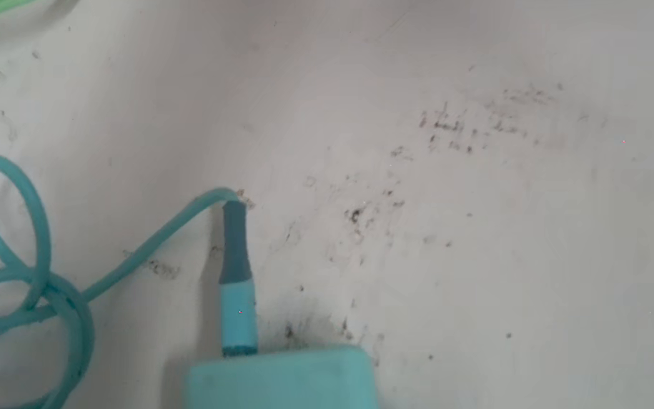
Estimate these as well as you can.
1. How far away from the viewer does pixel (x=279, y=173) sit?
Roughly 6.0 inches.
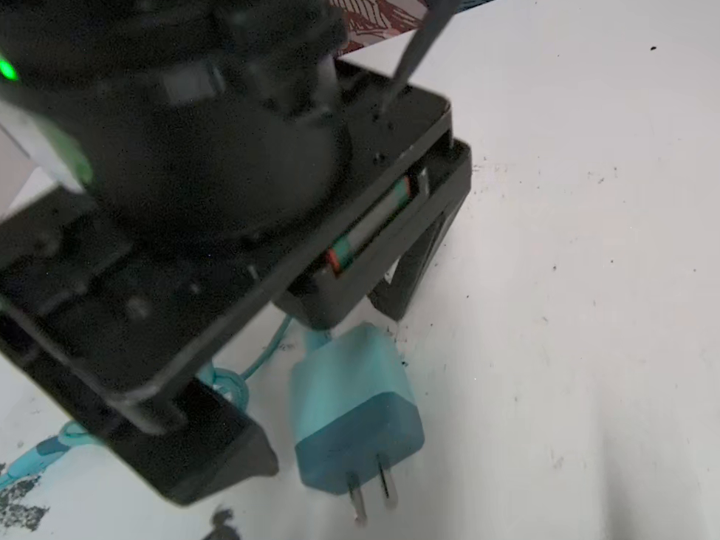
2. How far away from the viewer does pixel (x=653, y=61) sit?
Roughly 8.5 inches.
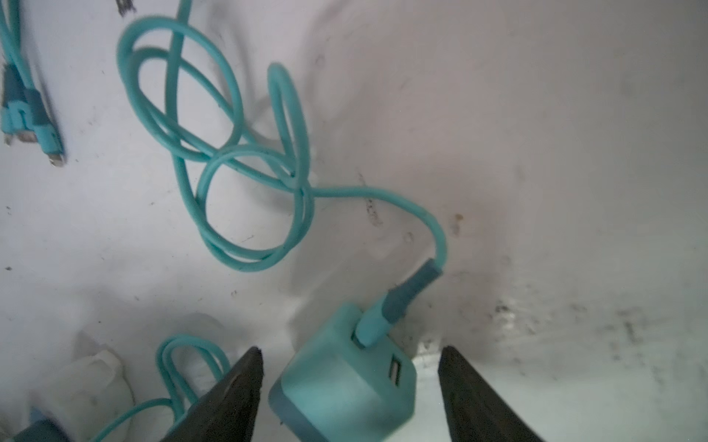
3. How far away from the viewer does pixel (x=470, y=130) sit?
Roughly 3.4 inches.
